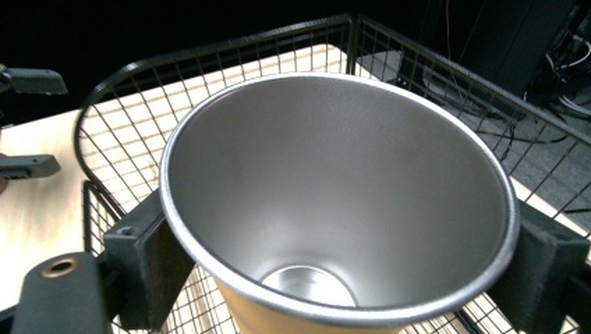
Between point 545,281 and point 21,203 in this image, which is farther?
point 21,203

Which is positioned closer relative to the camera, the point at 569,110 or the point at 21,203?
the point at 21,203

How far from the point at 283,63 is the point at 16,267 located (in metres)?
0.411

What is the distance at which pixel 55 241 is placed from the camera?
0.919 feet

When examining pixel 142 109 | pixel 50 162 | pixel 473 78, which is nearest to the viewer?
pixel 473 78

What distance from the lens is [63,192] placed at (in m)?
0.321

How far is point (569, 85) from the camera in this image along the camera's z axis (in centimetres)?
143.3

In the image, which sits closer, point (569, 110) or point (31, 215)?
point (31, 215)

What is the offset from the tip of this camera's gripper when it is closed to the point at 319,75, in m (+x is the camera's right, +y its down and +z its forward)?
(0.000, -0.037, -0.010)

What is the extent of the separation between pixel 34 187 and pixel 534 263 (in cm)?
42.6

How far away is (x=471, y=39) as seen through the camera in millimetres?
1410

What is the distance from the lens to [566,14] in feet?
3.624

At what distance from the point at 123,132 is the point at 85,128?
0.184 ft

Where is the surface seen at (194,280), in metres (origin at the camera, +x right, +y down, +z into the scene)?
(-0.082, 0.093, 0.247)

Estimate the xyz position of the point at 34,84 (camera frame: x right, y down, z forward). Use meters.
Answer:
(-0.253, -0.080, 0.292)

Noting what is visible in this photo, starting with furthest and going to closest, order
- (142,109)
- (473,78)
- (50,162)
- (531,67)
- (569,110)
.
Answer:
(569,110) > (531,67) > (142,109) > (50,162) > (473,78)

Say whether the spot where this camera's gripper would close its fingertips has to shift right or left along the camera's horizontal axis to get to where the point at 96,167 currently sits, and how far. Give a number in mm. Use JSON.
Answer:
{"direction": "left", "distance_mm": 236}

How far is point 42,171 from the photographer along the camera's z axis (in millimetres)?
251

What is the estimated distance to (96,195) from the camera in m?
0.204

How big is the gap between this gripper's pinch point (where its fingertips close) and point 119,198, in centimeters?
27.8

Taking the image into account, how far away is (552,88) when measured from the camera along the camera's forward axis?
4.512 ft

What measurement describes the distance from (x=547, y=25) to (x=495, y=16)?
199 mm

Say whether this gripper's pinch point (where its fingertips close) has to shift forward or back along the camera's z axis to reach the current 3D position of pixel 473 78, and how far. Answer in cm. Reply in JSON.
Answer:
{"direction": "forward", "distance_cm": 4.0}

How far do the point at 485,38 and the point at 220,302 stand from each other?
5.263 feet

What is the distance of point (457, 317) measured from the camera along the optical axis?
22.0cm

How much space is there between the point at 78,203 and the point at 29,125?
0.608ft

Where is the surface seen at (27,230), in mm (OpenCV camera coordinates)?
(-258, 61, 290)
